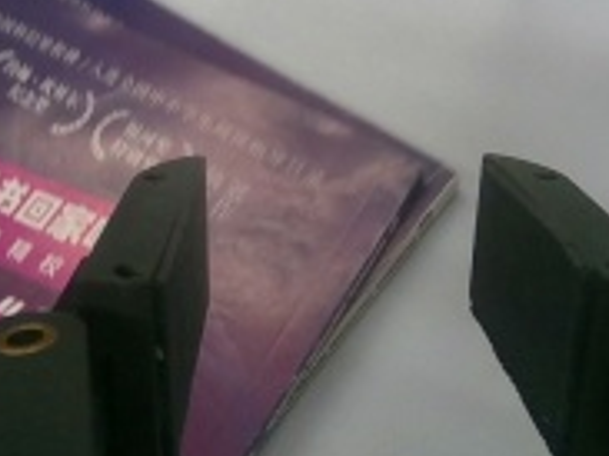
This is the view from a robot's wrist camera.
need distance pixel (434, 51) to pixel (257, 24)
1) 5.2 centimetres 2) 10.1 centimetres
1
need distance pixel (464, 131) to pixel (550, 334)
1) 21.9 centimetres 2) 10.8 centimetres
2
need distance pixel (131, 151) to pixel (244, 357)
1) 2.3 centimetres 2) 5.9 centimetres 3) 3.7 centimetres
2
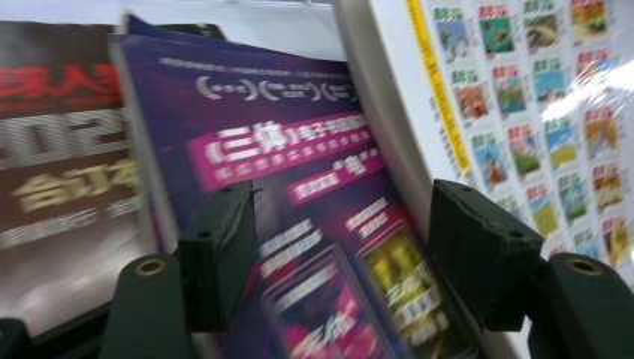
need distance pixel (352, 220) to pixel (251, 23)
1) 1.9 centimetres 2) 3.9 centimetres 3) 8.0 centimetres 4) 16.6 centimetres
4
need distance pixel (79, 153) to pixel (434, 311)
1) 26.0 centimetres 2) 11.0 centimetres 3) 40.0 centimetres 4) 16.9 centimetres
4
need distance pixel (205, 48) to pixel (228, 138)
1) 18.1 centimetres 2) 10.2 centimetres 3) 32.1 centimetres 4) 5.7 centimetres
4
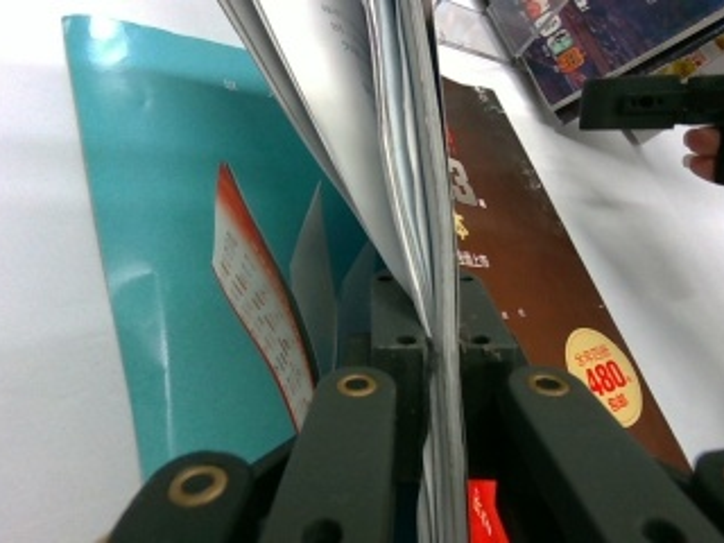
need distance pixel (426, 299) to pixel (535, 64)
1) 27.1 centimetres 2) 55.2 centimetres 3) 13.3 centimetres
1
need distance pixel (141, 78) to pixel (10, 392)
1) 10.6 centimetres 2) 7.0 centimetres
1
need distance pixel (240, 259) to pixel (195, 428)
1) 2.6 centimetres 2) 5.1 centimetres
2
